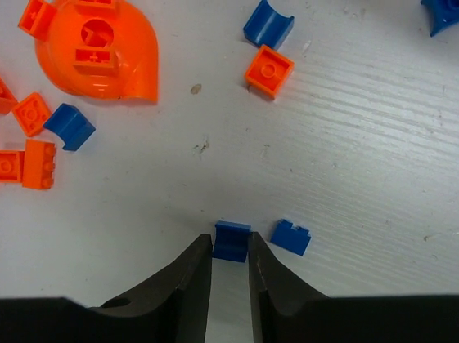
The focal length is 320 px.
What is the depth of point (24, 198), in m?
0.166
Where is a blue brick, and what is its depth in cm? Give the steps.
Pixel: (291, 238)
Opposite edges: (275, 230), (308, 244)
Size in pixels = √((308 − 275)² + (244 − 230)²) = 36 px
True size ≈ 1.6 cm
Distance = focal length × true size / size in pixels = 320 × 1.6 / 36 = 14.2 cm
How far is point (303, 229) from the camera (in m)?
0.145
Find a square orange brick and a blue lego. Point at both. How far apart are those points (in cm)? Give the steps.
Square orange brick: at (269, 69), depth ≈ 13.7 cm
Blue lego: at (267, 28), depth ≈ 13.6 cm
Offset in the image plane ≈ 1.8 cm
Depth offset = 13.7 − 13.6 = 0.1 cm
Total distance = √(offset in the image plane² + depth offset²) = √(1.8² + 0.1²) = 1.8 cm
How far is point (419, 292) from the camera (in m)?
0.146
